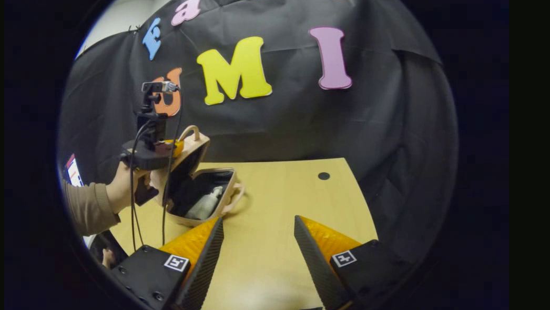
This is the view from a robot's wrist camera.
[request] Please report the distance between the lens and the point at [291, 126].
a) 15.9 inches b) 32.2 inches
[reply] b
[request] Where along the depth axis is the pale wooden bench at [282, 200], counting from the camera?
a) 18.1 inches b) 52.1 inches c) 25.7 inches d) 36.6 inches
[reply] c
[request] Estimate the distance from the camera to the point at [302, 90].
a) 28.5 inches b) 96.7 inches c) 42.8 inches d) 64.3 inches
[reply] a
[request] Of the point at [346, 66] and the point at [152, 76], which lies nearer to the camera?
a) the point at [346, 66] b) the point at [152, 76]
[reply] a
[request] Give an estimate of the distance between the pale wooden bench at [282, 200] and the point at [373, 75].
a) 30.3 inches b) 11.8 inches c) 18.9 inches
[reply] a
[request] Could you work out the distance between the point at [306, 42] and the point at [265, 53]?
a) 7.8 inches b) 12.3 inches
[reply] a
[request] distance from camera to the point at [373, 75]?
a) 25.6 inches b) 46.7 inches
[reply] a
